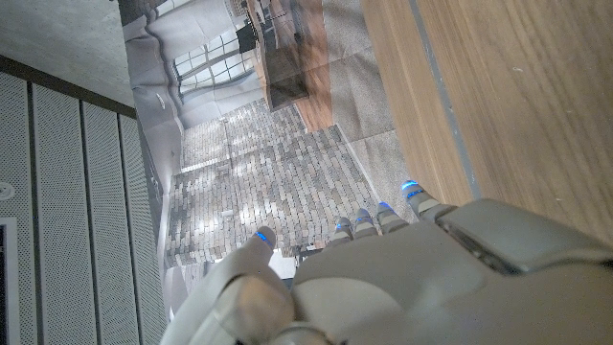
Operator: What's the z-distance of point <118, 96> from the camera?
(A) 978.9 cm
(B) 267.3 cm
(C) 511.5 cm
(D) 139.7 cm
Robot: (D)
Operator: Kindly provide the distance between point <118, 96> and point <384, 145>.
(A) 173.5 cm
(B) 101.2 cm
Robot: (A)
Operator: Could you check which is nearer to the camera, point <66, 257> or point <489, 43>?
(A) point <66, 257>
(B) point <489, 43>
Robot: (B)
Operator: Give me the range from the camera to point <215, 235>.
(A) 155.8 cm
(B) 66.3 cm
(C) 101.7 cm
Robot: (B)
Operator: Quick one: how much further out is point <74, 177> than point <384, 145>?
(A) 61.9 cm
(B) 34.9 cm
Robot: (A)
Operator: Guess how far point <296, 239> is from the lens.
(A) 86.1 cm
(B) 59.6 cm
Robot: (B)
